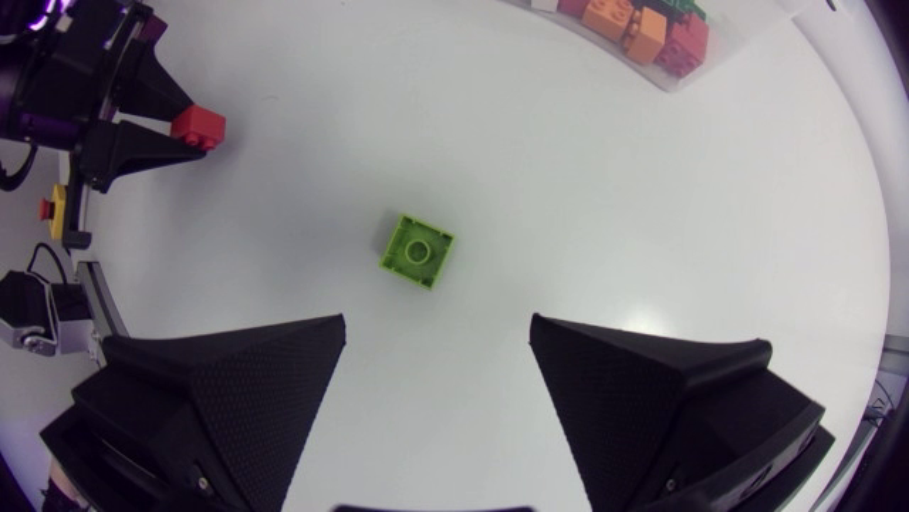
[request] In this image, is the lime-green duplo brick located at (418, 248) narrower than 20 millimeters?
[reply] No
[request] I'd like the distance from the camera to the lime-green duplo brick located at (418, 248). Use millimeters. A rough figure will do. Tell me briefly.
[reply] The z-distance from the camera to the lime-green duplo brick located at (418, 248) is 175 millimeters.
